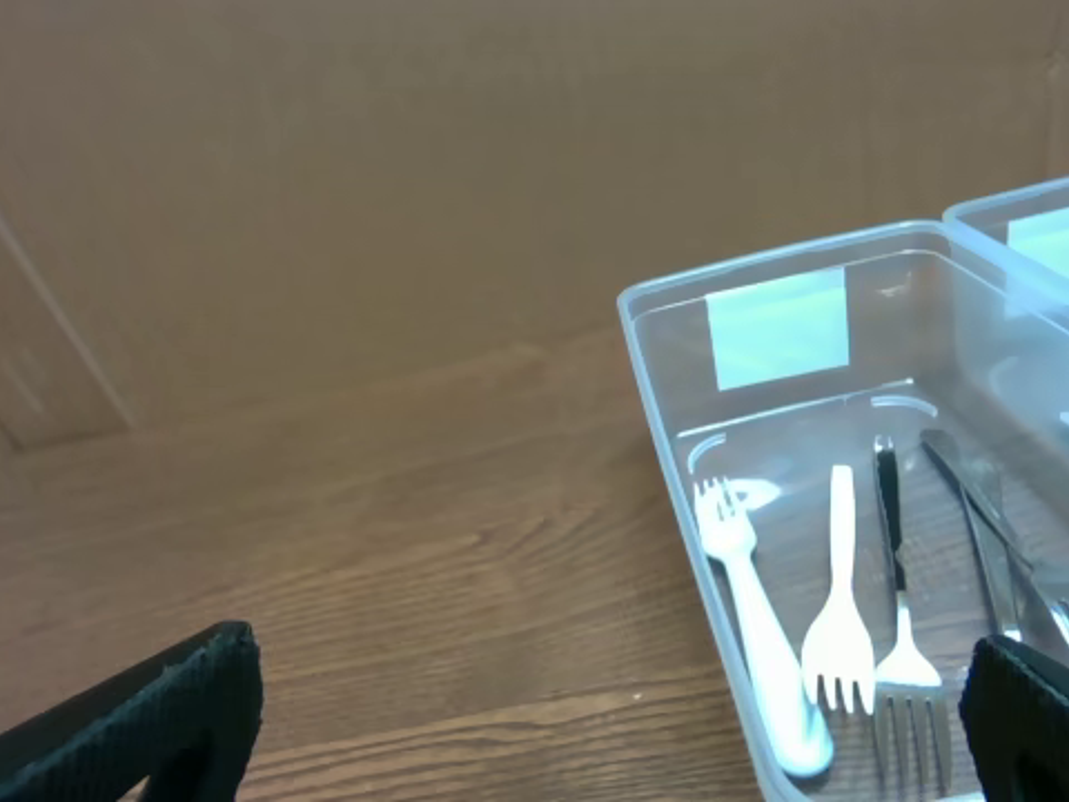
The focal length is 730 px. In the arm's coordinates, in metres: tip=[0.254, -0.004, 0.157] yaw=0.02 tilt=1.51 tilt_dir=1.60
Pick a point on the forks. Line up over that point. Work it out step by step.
Forks: at (838, 602)
Where the gripper would land: below the picture
Error right in the picture ≈ 0.064 m
Error up in the picture ≈ 0.155 m
Picture right, in the arm's axes = (cos(yaw), sin(yaw)) = (cos(0.02), sin(0.02)) = (1.000, 0.020)
Picture up, in the arm's axes = (-sin(yaw), cos(yaw)) = (-0.020, 1.000)
Move = error right × picture right + error up × picture up = 0.064 × (1.000, 0.020) + 0.155 × (-0.020, 1.000) = (0.061, 0.156) m
New position = tip + move = (0.254, -0.004) + (0.061, 0.156) = (0.315, 0.152) m
Length of the move = √(0.061² + 0.156²) = 0.168 m
Lined up before moving (within 0.02 m)? 0.168 ≥ 0.02, so no
